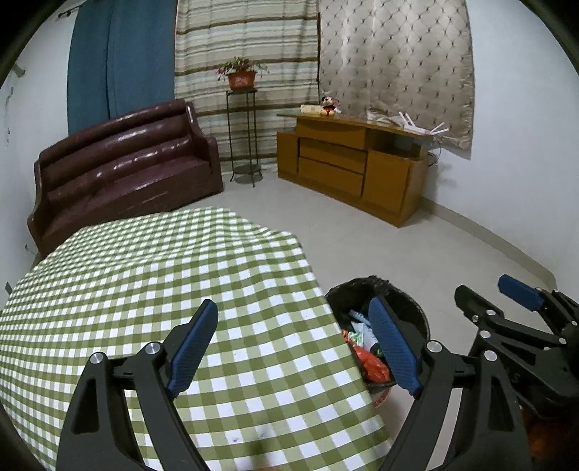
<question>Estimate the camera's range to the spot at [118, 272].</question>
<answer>roughly 28.1 cm</answer>
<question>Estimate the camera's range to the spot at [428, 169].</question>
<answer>roughly 151.9 cm</answer>
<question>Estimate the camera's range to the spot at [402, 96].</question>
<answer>roughly 134.7 cm</answer>
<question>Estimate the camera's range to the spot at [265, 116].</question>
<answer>roughly 200.1 cm</answer>
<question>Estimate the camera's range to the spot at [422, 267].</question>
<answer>roughly 112.6 cm</answer>
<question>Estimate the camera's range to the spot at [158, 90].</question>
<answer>roughly 158.9 cm</answer>
